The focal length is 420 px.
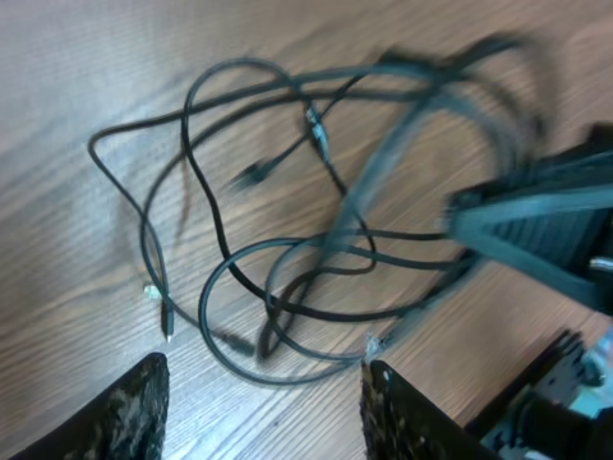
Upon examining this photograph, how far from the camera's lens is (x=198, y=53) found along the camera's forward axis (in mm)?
338

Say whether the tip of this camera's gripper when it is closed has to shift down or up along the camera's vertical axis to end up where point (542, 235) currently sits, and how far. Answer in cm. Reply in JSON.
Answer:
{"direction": "up", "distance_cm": 3.1}

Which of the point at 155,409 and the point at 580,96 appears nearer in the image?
the point at 155,409

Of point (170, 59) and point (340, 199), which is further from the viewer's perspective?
point (340, 199)

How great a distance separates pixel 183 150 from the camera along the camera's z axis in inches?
13.18

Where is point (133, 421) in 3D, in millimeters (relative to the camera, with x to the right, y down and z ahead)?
(-30, 33, 68)

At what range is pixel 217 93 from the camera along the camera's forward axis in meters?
0.347

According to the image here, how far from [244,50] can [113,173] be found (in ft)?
0.510

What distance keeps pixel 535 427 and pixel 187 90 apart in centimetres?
51.8

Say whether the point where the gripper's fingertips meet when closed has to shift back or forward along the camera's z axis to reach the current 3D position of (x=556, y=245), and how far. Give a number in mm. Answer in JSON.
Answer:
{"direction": "forward", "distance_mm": 93}

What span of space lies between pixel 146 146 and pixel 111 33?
88 millimetres

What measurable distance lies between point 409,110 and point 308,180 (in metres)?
0.147

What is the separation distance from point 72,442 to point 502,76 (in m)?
0.585

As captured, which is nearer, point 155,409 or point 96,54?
point 155,409

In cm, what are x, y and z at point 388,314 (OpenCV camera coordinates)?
(8.7, 9.1, 45.2)

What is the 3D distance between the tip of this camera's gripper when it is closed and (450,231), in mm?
125

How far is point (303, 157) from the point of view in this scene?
392mm

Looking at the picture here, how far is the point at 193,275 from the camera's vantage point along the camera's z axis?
0.343 meters

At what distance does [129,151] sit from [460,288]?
393 millimetres

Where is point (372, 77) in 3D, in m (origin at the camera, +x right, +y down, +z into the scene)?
(0.066, -0.155, 0.428)

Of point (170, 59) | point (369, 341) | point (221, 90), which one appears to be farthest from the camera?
point (369, 341)

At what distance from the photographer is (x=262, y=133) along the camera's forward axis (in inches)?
14.55

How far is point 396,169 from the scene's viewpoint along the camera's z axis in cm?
44.9

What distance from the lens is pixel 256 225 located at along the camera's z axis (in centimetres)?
37.0

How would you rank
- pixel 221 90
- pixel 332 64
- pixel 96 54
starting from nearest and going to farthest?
pixel 96 54 < pixel 221 90 < pixel 332 64

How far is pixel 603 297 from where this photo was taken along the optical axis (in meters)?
0.187

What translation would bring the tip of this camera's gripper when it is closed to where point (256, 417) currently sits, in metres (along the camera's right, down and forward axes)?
(-0.038, 0.139, 0.284)
